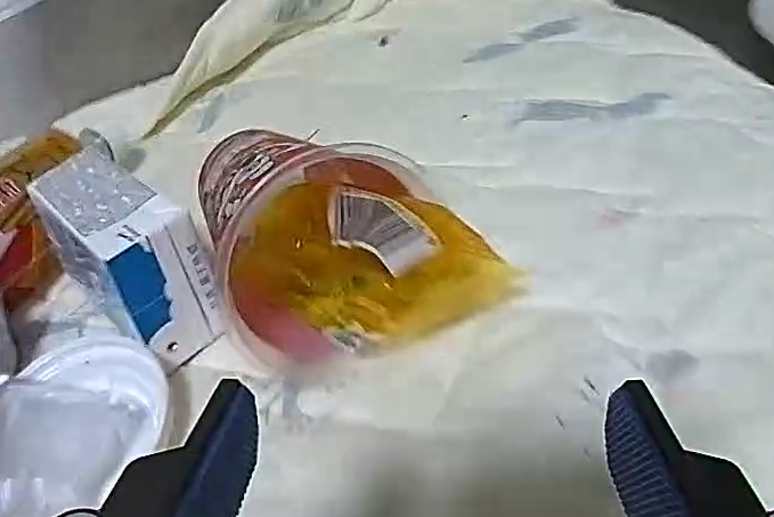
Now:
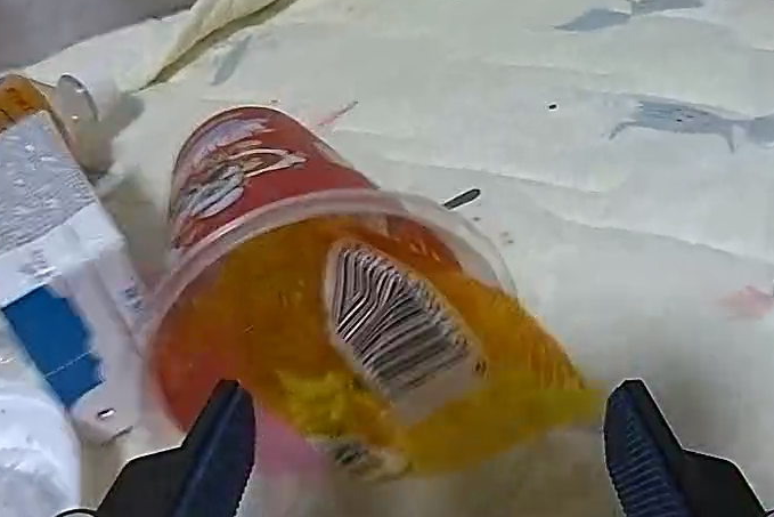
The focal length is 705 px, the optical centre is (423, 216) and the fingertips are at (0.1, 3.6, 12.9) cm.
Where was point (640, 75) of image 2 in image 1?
[531, 86]
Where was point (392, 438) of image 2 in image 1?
[383, 326]
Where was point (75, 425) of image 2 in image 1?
[153, 356]
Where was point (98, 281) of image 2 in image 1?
[171, 241]
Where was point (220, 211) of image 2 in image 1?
[267, 174]
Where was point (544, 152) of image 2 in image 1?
[462, 146]
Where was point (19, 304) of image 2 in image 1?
[120, 257]
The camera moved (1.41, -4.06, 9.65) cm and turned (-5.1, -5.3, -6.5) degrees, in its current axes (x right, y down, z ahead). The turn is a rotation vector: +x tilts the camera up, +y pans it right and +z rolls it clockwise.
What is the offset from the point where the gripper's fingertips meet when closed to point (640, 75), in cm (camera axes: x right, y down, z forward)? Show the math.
Match in image 1: (531, 86)
Lens distortion: too large to triangulate
Depth by eye ≈ 29.6 cm
Right of the camera ≈ 9.5 cm
Down from the camera ≈ -6.2 cm
From the fingertips = (right, down, depth) - fingertips = (9.5, -6.2, 29.6) - (0.1, 3.6, 12.9) = (9.4, -9.8, 16.7) cm
Between the fingers? no
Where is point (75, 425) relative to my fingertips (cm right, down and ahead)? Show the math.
Match in image 1: (153, 356)
Lens distortion: too large to triangulate
Depth by eye ≈ 18.9 cm
Right of the camera ≈ -10.6 cm
Down from the camera ≈ 6.3 cm
From the fingertips = (right, down, depth) - fingertips = (-10.6, 6.3, 18.9) - (0.1, 3.6, 12.9) = (-10.7, 2.7, 6.0) cm
Between the fingers? no
